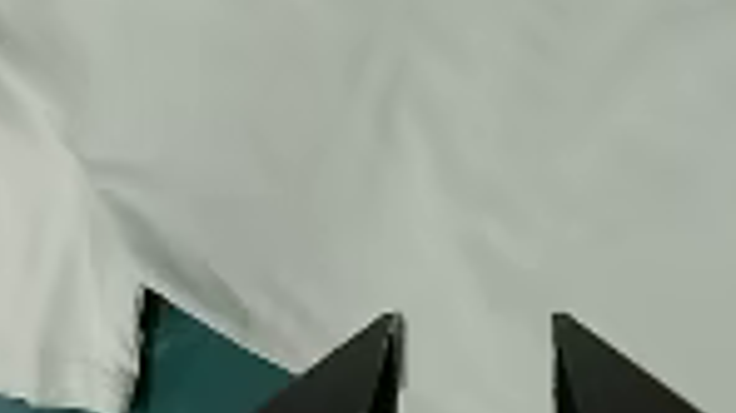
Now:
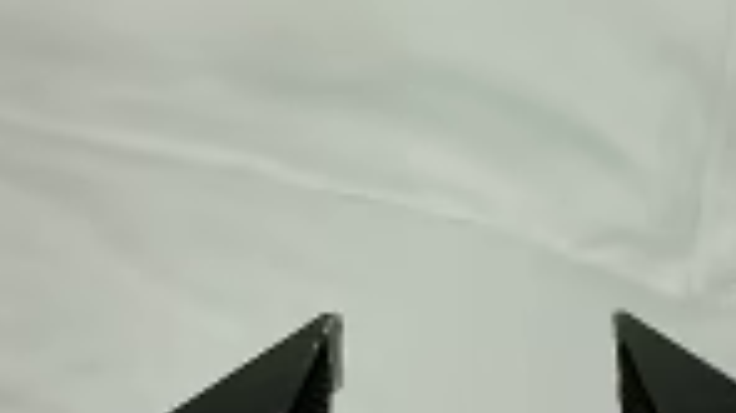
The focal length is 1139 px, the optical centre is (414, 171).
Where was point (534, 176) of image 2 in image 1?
out of view
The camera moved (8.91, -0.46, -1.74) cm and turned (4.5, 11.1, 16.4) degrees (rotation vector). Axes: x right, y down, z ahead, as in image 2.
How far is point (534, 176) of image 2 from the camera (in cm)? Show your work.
Same point in image 1: out of view, so can't triangulate
Estimated depth ≈ 36.1 cm
